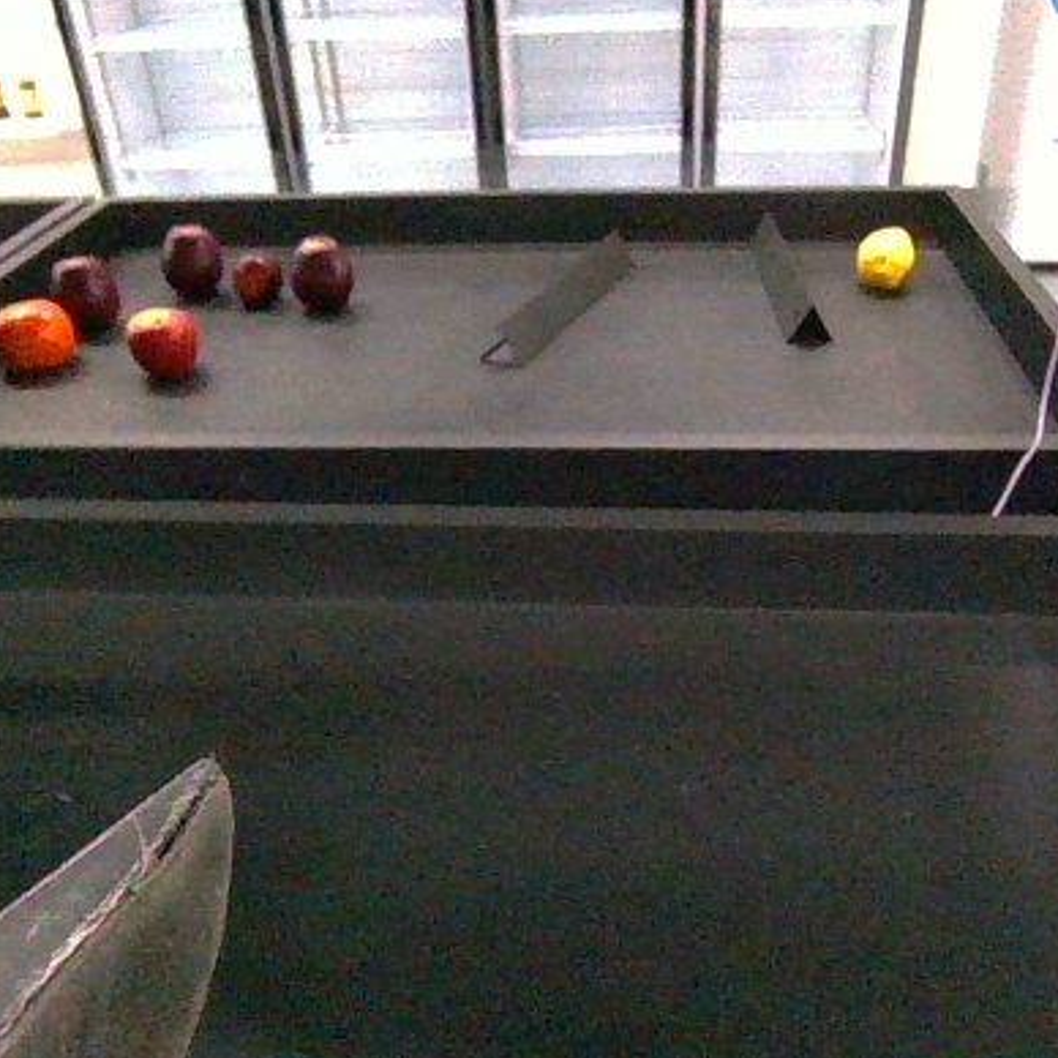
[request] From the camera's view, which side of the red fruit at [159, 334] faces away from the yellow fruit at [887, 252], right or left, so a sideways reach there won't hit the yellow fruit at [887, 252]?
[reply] left
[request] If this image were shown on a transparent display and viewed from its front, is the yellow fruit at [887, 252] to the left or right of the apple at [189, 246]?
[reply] right
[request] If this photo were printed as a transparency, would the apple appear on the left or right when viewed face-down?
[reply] right
